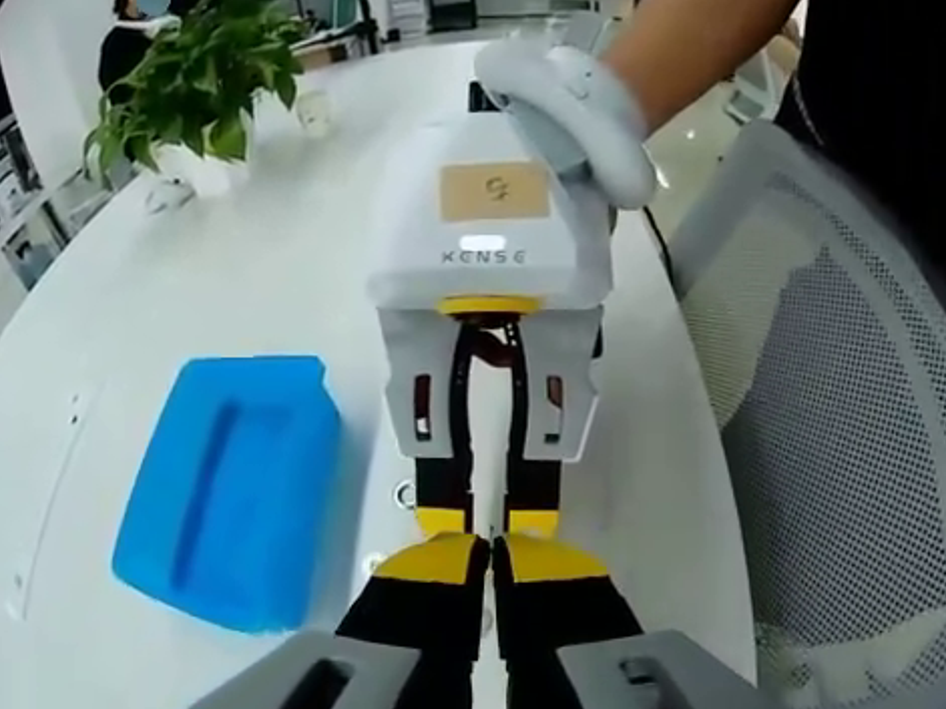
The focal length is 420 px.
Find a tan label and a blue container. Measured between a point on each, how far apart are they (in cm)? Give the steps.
Tan label: at (475, 191), depth ≈ 9.4 cm
Blue container: at (229, 501), depth ≈ 23.2 cm
Offset in the image plane ≈ 21.9 cm
Depth offset = 23.2 - 9.4 = 13.8 cm
Straight-line distance = √(offset in the image plane² + depth offset²) = √(21.9² + 13.8²) = 25.9 cm
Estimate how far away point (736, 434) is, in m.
0.271
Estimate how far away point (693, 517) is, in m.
0.209
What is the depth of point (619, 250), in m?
0.373
